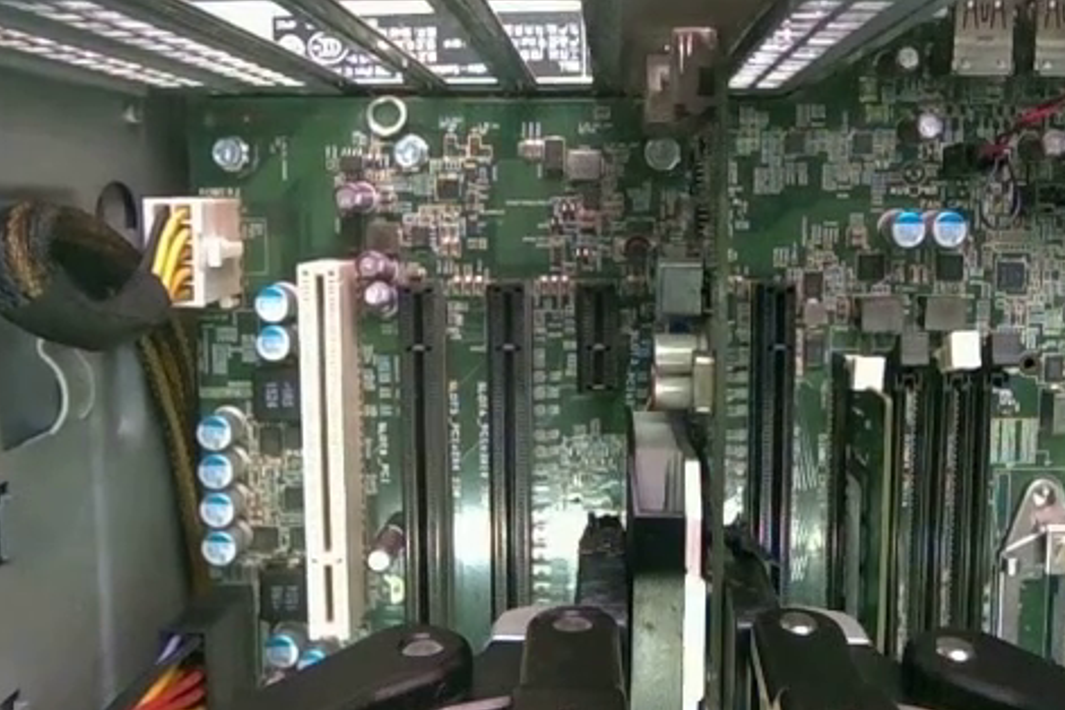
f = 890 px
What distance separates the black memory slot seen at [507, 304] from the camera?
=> Estimated at 20.9 cm.
